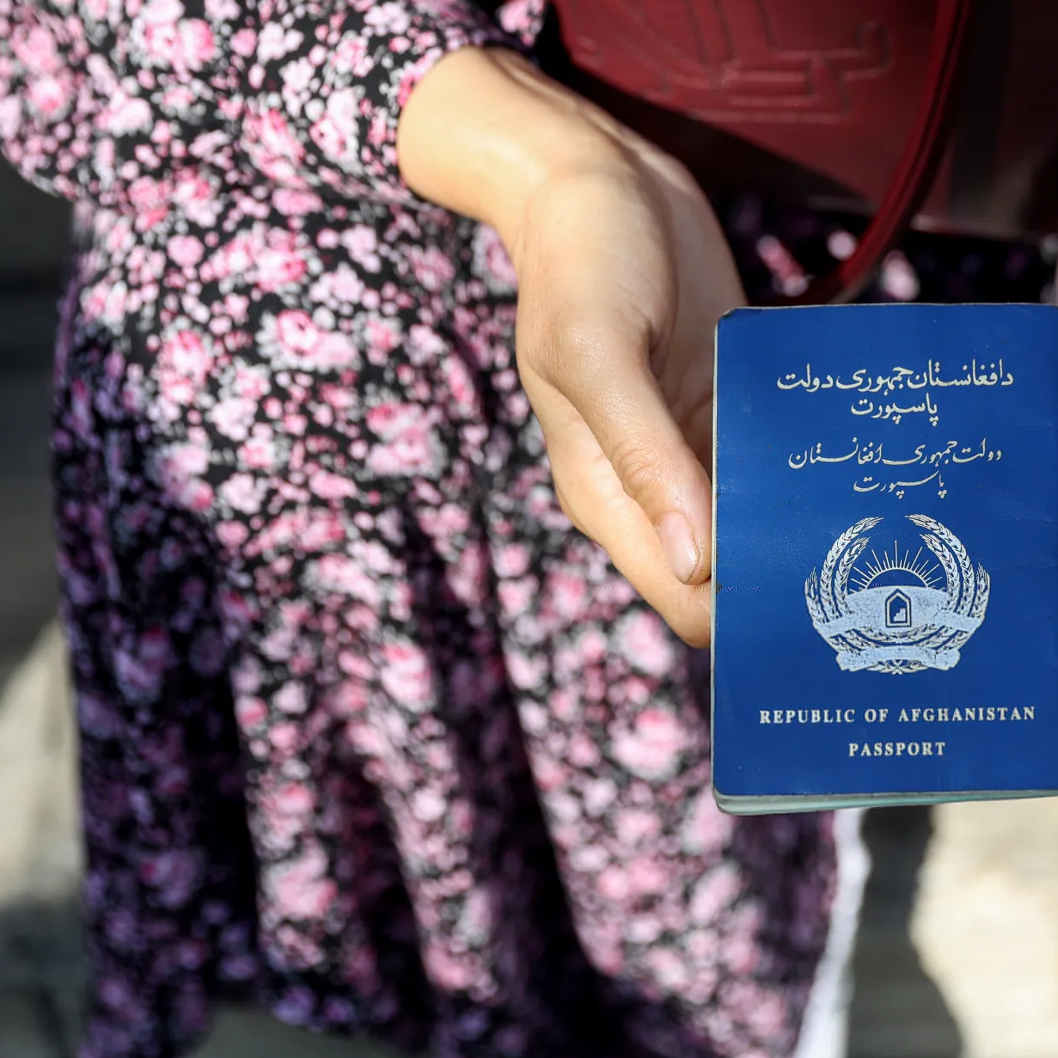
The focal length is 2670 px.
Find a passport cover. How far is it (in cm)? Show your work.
Position in the image: (889, 555)
Endpoints: (889, 803), (894, 303)
Size in the image = √((894 - 889)² + (803 - 303)²) = 500 px
Real size ≈ 12.3 cm
Distance from the camera = focal length · real size / size in the image = 2670 · 12.3 / 500 = 65.7 cm
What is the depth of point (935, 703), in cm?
65.7
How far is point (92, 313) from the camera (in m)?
0.767
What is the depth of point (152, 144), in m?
0.764
